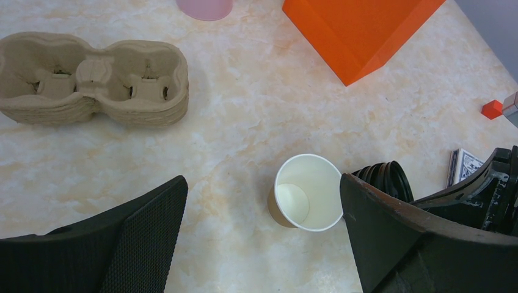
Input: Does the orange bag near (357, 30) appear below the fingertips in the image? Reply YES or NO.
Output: NO.
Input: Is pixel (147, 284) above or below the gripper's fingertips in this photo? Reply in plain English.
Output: Pixel (147, 284) appears below the gripper's fingertips in the photo.
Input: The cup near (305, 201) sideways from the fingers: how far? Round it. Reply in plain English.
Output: To be in line with the cup near (305, 201), the fingertips should slide 6 cm right.
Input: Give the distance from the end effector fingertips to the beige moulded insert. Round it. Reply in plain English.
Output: Distance from the fingertips to the beige moulded insert: 33 cm.
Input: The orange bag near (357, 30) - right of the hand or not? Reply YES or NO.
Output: YES
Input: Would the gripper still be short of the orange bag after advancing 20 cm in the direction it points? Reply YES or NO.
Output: YES
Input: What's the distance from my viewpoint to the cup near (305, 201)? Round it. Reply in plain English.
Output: The camera is separated from the cup near (305, 201) by 38 cm.
